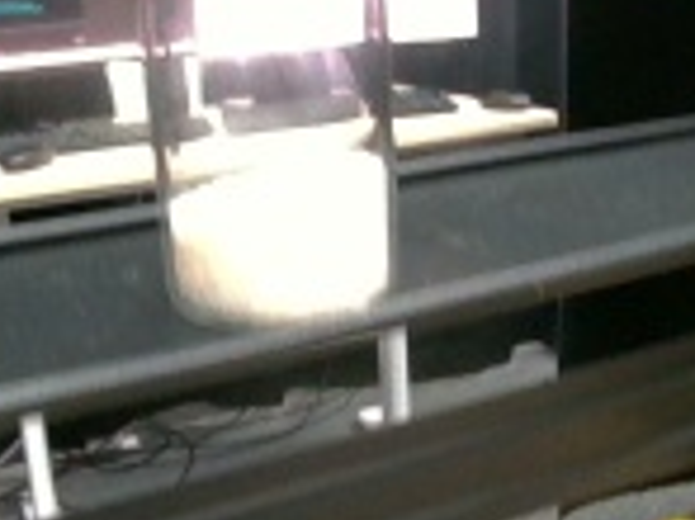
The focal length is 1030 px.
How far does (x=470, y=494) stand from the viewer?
1.122 ft

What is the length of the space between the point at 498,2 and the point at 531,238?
2.140m

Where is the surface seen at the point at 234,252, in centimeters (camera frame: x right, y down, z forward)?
(-2.5, -0.1, 22.5)

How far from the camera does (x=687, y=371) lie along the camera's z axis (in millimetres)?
389

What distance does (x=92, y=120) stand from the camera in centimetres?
188.5

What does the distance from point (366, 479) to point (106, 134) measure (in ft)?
4.992

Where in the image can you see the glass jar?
[267,87]

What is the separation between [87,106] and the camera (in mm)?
1977

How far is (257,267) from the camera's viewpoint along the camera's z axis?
22.5cm

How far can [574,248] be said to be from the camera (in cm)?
26.2

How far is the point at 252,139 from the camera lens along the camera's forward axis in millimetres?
218

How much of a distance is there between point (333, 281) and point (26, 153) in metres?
1.482

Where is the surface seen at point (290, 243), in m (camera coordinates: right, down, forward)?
(-0.013, -0.003, 0.224)

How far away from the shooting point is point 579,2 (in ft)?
4.488

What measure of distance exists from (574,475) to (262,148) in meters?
0.201
